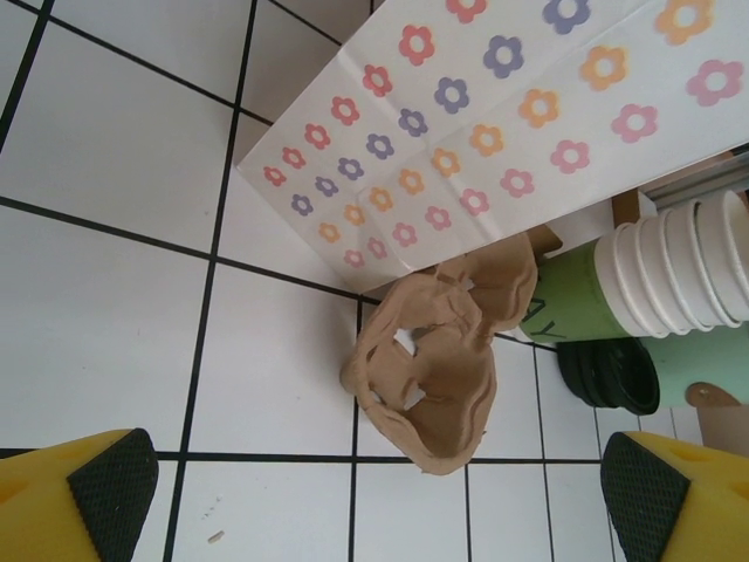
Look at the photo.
[request] In this image, is the white flowered paper bag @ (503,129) less than 6 cm from the tips of the fingers?
[reply] Nope
[request] How far across, left or right, is the brown pulp cup carrier from the jaws?
[reply] 4 cm right
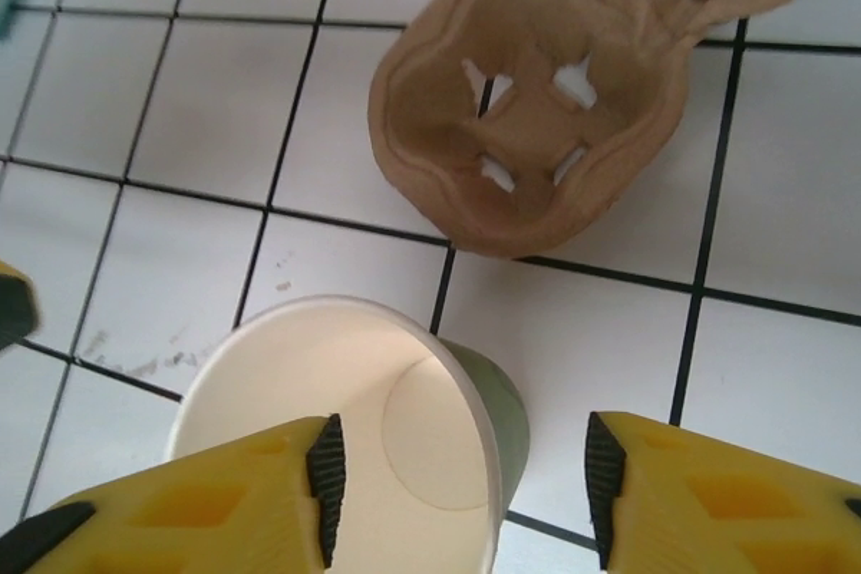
[request] In this image, is the brown moulded-pulp cup carrier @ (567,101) less than 10 cm from the tips of the fingers?
[reply] Nope
